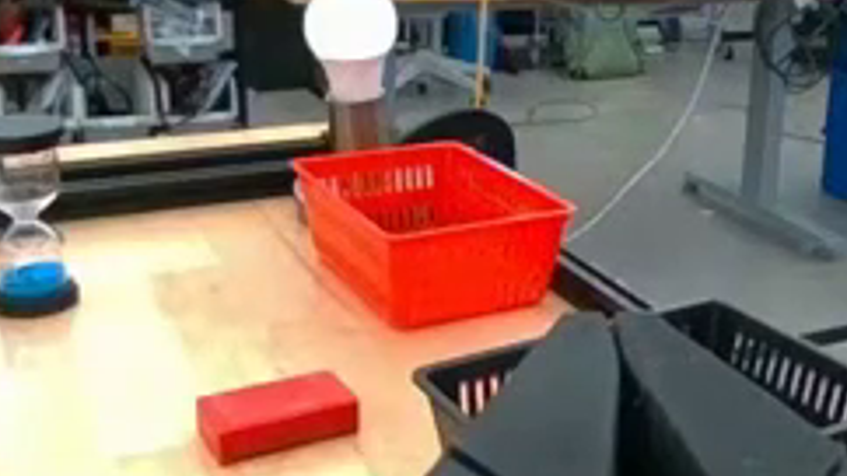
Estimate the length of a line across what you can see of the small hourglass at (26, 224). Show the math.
True span ≈ 10.2 cm
Endpoints: (16, 118), (36, 313)
Span in the image = √((36 − 16)² + (313 − 118)²) = 196 px
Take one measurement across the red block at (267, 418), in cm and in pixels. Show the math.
True span ≈ 6.4 cm
Endpoints: (199, 433), (353, 400)
Span in the image = √((353 − 199)² + (433 − 400)²) = 157 px
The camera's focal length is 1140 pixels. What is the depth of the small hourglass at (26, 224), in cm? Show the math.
Distance from the camera = focal length × true span ÷ span in the image = 1140 × 10.2 ÷ 196 = 59.3 cm
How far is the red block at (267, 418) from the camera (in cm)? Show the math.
Distance from the camera = focal length × true span ÷ span in the image = 1140 × 6.4 ÷ 157 = 46.5 cm
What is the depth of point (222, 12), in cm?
237.5
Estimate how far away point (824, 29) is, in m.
3.38
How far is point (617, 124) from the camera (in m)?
4.22
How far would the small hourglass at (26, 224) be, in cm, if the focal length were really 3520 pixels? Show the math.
Distance from the camera = focal length × true span ÷ span in the image = 3520 × 10.2 ÷ 196 = 183.2 cm
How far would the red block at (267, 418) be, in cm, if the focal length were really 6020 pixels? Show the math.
Distance from the camera = focal length × true span ÷ span in the image = 6020 × 6.4 ÷ 157 = 245.4 cm
